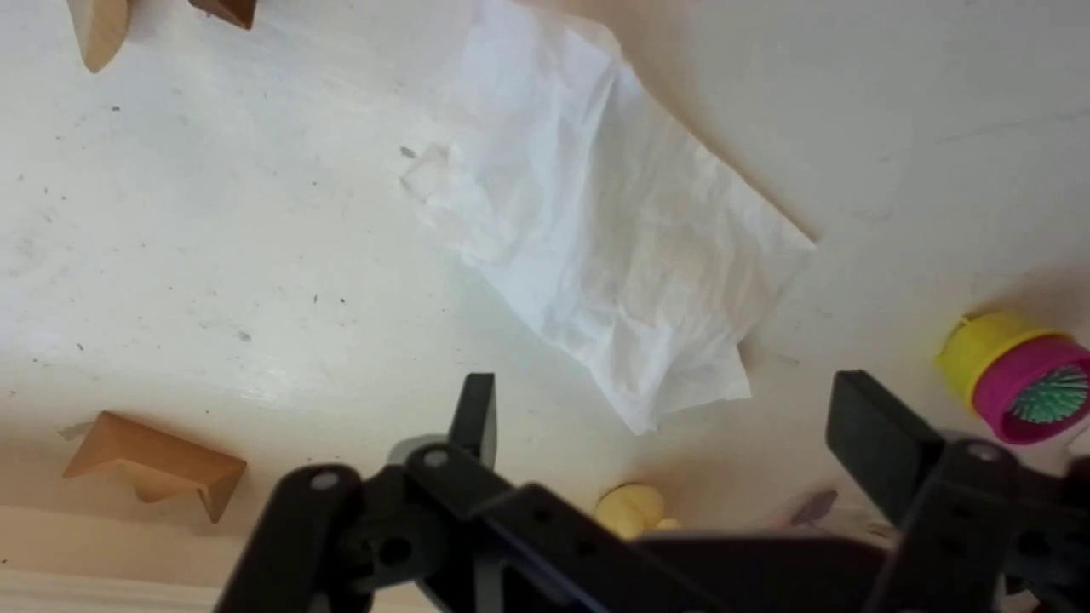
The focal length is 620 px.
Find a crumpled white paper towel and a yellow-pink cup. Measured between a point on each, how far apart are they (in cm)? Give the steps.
Crumpled white paper towel: at (596, 222), depth ≈ 23.1 cm
Yellow-pink cup: at (1021, 375), depth ≈ 30.0 cm
Gap across the image ≈ 21.8 cm
Depth gap = 30.0 − 23.1 = 6.9 cm
Distance = √(gap across the image² + depth gap²) = √(21.8² + 6.9²) = 22.9 cm
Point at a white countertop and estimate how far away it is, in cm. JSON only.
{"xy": [282, 282], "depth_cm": 25.1}
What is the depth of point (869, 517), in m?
0.43
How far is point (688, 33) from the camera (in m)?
0.23
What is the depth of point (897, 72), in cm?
25.0
